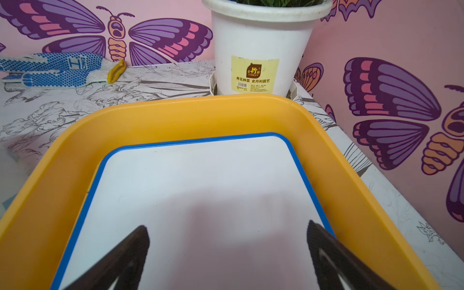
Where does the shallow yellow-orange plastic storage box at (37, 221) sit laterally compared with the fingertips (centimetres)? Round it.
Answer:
14 centimetres left
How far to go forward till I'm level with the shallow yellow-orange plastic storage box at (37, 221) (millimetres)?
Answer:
16 millimetres
